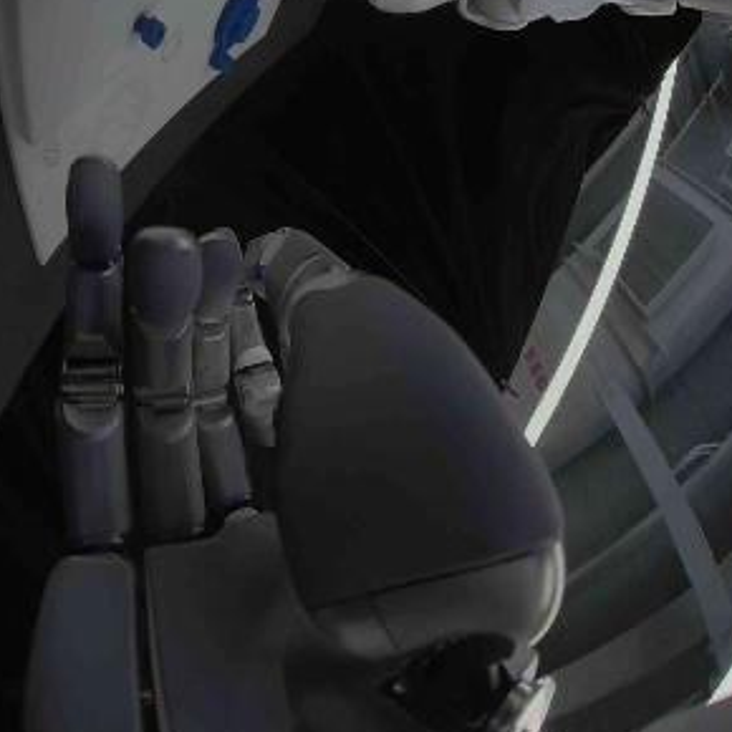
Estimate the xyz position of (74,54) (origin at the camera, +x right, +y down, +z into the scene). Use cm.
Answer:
(-12.1, -10.3, 8.3)

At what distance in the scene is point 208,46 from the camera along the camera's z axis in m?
0.233

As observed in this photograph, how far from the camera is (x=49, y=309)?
227 millimetres

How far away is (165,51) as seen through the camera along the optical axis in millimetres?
167

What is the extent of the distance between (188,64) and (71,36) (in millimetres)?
177

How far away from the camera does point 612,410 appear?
1840 millimetres

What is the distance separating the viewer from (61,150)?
0.407 ft

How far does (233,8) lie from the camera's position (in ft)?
0.684

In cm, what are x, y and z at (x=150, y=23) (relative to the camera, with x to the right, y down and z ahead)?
(-10.5, -13.6, 11.1)

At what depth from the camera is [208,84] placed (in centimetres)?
30.6

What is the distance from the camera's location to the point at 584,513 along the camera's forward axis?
6.865 ft

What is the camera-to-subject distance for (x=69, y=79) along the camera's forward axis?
8.9 centimetres

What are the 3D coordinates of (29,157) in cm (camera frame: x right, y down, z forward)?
(-16.5, -7.7, 10.0)
